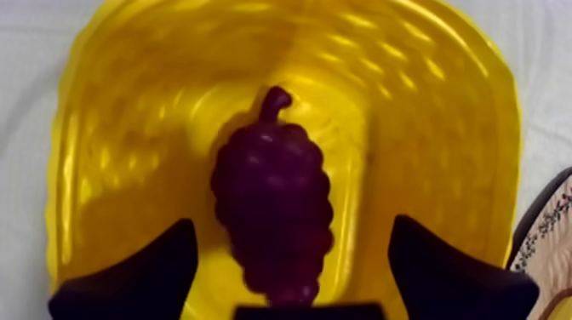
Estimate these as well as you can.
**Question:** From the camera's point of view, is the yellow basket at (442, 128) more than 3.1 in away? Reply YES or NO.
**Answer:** YES

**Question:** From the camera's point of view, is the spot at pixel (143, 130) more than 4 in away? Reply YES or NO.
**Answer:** YES

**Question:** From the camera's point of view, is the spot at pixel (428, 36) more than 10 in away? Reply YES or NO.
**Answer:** NO

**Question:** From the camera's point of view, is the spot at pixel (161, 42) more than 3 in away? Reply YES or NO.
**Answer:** YES

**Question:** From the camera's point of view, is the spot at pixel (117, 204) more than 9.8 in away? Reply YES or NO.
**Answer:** NO

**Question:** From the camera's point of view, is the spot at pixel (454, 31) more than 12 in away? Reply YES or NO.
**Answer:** NO

